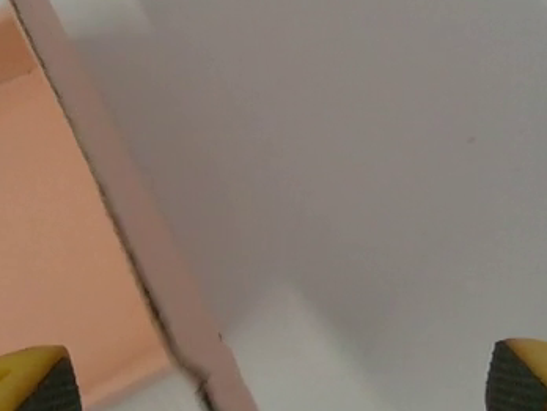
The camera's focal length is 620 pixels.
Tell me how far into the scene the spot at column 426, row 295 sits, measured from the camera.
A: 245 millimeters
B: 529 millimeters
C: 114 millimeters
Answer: A
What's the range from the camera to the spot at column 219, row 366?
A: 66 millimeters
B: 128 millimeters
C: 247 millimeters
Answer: C
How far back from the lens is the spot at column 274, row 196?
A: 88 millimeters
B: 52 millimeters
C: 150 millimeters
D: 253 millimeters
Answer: D
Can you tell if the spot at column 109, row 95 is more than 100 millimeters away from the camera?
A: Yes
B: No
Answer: A
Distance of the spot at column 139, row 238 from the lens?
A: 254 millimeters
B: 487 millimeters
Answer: A
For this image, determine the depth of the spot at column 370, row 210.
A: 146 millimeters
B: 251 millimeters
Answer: B
